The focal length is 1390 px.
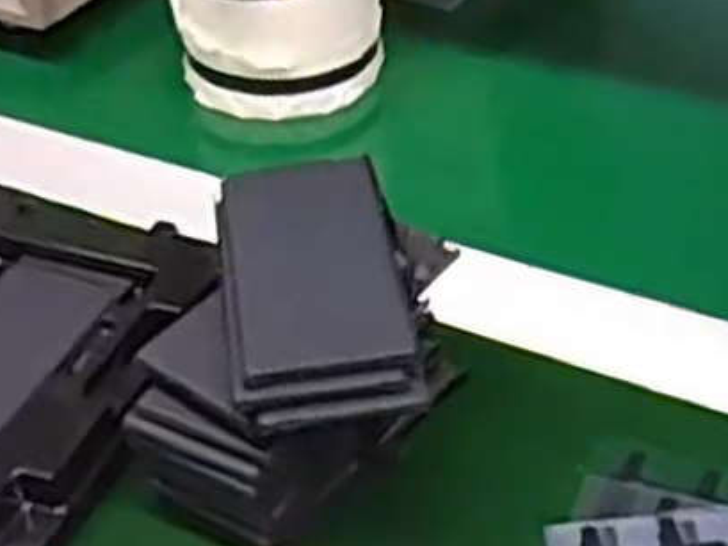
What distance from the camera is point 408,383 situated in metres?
0.35

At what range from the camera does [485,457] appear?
0.41m

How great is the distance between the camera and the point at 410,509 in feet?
1.31

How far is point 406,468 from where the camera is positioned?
0.41 metres

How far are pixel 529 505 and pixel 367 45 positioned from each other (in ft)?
0.81

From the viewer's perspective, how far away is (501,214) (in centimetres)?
78.5

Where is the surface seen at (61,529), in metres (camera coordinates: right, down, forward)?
(-0.085, 0.071, 0.391)

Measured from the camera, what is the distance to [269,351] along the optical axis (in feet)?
1.17

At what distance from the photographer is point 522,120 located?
765 mm

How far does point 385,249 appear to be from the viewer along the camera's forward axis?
1.256 ft

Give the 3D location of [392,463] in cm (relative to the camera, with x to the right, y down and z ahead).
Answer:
(0.8, 5.5, 41.3)

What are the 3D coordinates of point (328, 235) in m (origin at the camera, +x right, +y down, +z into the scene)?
(-0.010, -0.011, 0.386)

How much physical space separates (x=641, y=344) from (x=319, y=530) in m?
0.12

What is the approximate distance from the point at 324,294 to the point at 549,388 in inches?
3.74

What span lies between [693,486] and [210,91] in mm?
277

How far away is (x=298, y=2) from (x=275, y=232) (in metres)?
0.18

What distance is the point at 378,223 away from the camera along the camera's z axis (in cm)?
39.1

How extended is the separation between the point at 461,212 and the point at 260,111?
0.744 ft
